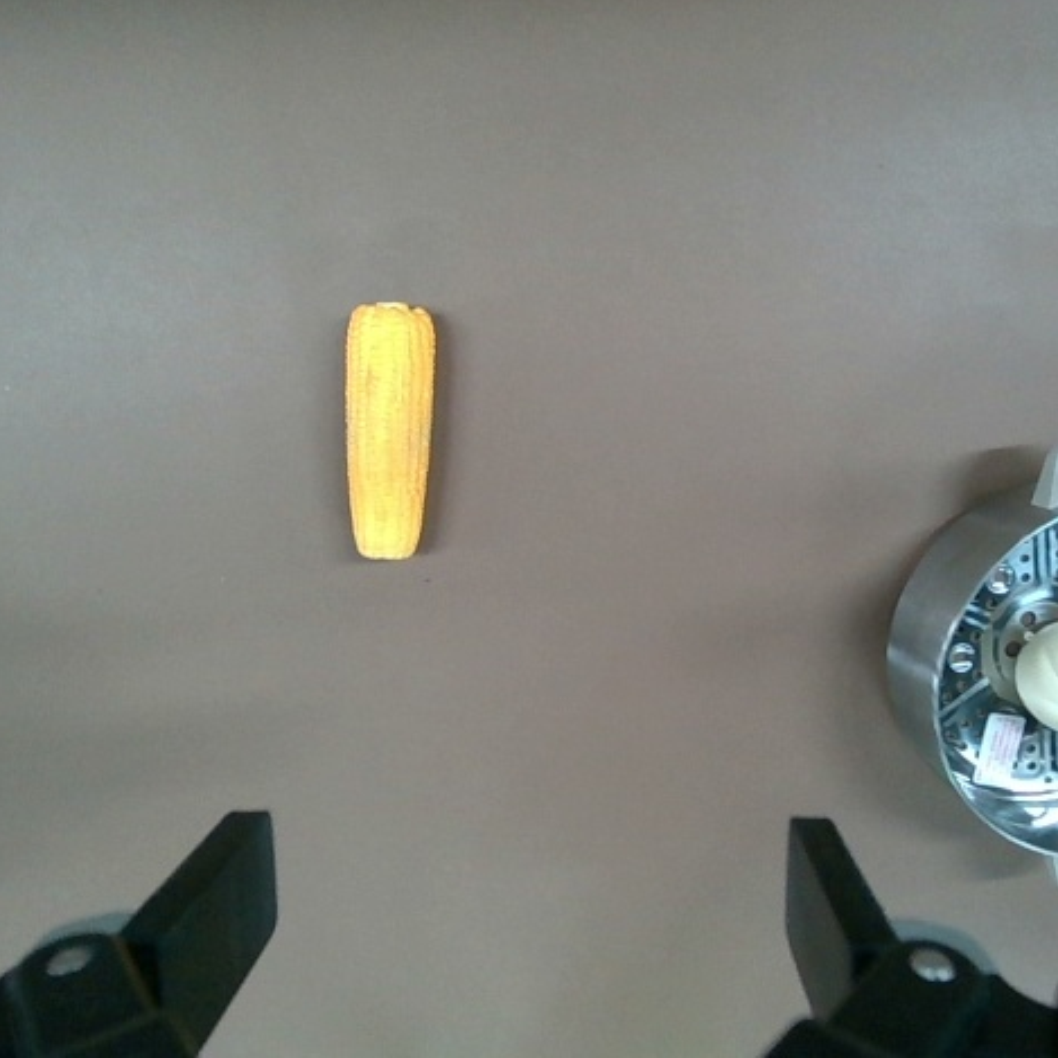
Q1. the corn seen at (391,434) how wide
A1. 4.9cm

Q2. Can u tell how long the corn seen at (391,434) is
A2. 15.2cm

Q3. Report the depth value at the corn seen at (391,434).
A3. 50.2cm

